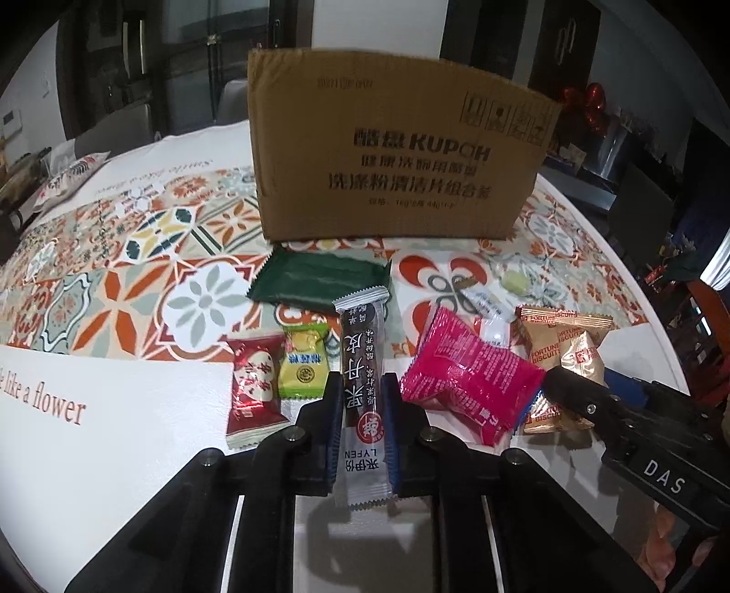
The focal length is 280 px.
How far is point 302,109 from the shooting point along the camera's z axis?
0.439ft

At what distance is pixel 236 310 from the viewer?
176 millimetres

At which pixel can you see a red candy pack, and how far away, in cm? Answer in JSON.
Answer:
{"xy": [253, 392], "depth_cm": 12.5}

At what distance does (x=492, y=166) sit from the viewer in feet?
0.596

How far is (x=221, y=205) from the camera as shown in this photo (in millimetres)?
257

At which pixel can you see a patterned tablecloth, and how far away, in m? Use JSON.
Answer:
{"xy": [137, 273], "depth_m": 0.190}

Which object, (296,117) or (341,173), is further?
(341,173)

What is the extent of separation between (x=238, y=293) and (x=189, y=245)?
89mm

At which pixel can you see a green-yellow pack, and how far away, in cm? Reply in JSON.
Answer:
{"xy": [304, 364], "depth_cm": 14.6}

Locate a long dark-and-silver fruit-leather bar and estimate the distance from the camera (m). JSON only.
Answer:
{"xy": [362, 364], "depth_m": 0.126}

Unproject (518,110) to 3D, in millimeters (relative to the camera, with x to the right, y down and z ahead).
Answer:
(113, -145, 140)

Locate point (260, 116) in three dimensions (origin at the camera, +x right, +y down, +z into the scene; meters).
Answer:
(-0.061, -0.117, 0.132)

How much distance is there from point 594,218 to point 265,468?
3340mm

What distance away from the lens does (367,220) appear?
0.702 feet

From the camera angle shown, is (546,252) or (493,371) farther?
(546,252)

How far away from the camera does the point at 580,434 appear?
135mm

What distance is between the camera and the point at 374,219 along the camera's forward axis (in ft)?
0.702

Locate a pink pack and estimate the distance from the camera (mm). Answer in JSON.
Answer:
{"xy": [470, 379], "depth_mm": 125}

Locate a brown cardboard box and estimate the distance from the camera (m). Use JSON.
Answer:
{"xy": [392, 150], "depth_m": 0.166}

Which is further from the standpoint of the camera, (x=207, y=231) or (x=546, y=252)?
(x=546, y=252)

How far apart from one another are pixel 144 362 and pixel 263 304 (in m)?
0.095

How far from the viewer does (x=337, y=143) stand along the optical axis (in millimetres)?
157

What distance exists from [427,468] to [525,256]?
0.251m
